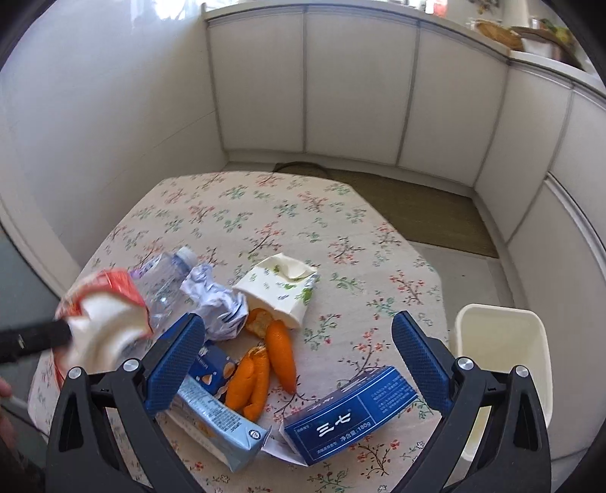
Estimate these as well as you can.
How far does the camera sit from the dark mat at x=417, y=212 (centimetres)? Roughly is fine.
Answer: Looking through the camera, the dark mat at x=417, y=212 is about 82 centimetres away.
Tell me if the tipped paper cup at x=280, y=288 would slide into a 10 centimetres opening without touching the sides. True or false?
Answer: true
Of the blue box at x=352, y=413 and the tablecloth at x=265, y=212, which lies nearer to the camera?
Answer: Weighing the blue box at x=352, y=413 against the tablecloth at x=265, y=212 for camera distance, the nearer is the blue box.
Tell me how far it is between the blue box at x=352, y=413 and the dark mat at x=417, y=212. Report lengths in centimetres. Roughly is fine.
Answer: The distance separating the blue box at x=352, y=413 and the dark mat at x=417, y=212 is roughly 84 centimetres.
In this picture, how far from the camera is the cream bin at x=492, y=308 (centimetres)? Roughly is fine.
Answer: The cream bin at x=492, y=308 lies at roughly 25 centimetres from the camera.
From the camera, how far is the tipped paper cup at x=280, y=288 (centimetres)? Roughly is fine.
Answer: The tipped paper cup at x=280, y=288 lies at roughly 26 centimetres from the camera.
